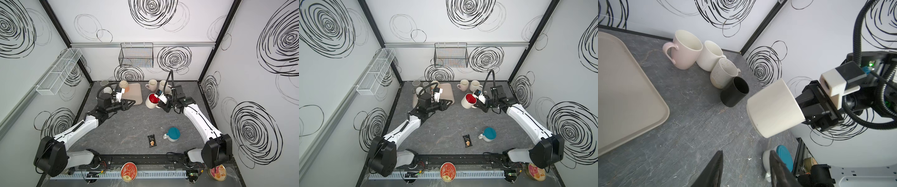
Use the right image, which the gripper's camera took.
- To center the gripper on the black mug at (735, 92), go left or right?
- Left
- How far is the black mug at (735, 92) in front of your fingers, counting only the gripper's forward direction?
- Roughly 28.3 cm
